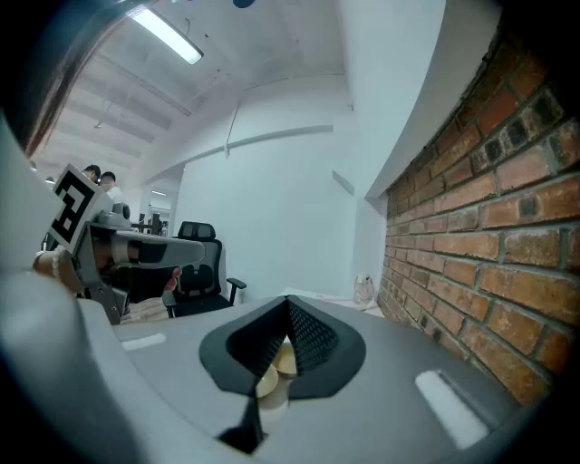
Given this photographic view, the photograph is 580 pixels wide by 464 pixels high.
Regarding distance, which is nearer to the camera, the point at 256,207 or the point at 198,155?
the point at 256,207

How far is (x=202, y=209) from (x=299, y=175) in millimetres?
1236

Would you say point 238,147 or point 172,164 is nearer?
point 238,147

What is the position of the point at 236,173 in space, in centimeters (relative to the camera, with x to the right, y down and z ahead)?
(-57.9, -60.2, 135.6)

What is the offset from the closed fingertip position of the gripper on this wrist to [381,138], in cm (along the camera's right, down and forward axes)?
(35.7, -40.0, 29.7)

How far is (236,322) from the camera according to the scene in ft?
0.213

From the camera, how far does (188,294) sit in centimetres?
100.6

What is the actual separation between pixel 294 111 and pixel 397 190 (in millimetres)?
1212

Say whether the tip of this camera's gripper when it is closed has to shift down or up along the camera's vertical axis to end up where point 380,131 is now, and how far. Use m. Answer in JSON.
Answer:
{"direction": "up", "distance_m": 0.434}

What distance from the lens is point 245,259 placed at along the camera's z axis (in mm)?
1252

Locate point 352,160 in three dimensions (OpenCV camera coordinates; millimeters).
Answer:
(440, -485, 858)

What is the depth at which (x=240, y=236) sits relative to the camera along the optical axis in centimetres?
128.6

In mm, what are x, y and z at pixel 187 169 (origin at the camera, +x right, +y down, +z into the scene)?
(-1592, -923, 1726)

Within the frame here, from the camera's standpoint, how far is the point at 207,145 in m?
1.488

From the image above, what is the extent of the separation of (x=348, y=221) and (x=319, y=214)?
22.8cm

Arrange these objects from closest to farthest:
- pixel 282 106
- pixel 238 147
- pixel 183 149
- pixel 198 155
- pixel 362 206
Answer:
pixel 362 206 → pixel 282 106 → pixel 238 147 → pixel 198 155 → pixel 183 149

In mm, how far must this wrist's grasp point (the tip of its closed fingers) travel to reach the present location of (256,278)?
1199

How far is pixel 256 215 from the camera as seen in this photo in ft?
4.054

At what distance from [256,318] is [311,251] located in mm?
1001

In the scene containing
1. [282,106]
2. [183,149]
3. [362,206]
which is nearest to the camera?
[362,206]

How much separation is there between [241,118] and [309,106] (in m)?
0.835

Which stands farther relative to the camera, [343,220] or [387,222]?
[343,220]

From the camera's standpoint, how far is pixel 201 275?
3.625 ft

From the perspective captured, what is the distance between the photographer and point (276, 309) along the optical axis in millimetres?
90

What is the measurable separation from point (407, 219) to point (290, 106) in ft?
4.870

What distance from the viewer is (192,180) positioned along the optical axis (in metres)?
1.632

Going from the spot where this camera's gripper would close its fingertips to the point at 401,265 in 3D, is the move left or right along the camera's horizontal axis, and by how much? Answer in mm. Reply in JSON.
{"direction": "right", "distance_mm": 510}
